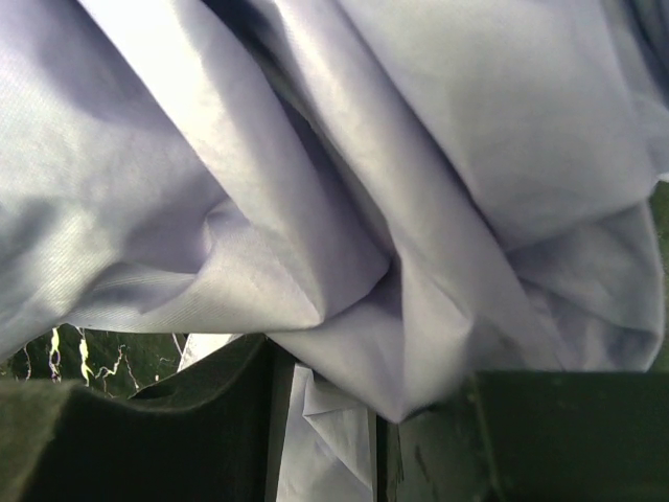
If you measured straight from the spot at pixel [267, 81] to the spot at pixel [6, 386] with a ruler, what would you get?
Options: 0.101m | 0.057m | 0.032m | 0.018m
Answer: 0.057m
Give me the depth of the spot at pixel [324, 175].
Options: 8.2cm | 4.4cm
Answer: 8.2cm
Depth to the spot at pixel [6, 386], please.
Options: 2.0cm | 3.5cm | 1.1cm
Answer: 3.5cm
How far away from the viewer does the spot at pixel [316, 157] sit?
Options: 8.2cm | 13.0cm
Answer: 8.2cm
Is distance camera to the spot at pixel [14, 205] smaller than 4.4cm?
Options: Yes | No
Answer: No
